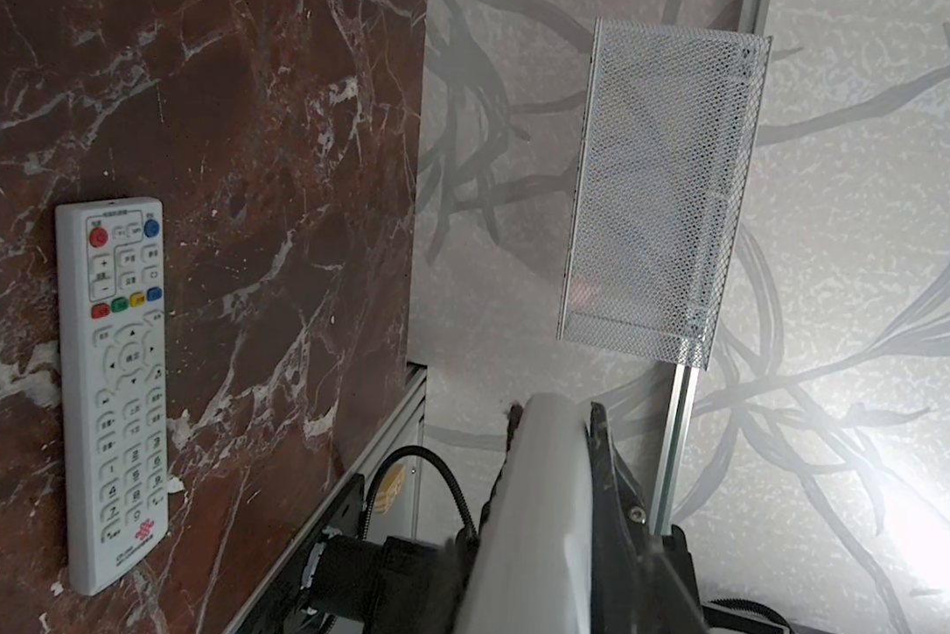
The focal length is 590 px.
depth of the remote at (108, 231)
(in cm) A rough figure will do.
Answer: The remote at (108, 231) sits about 27 centimetres away.
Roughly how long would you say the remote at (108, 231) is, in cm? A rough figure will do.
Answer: Roughly 18 centimetres.
